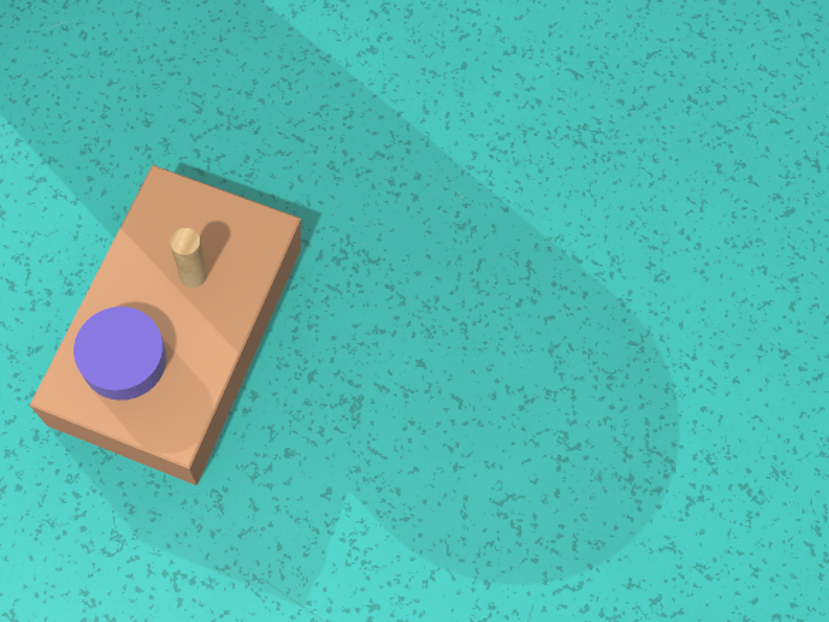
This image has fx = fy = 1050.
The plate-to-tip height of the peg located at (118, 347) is 0.8 cm.
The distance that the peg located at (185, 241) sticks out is 1.9 cm.
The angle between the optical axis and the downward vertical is 22 degrees.
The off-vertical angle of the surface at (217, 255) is 90 degrees.
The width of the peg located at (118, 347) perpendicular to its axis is 2.0 cm.
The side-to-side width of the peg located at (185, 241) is 0.7 cm.
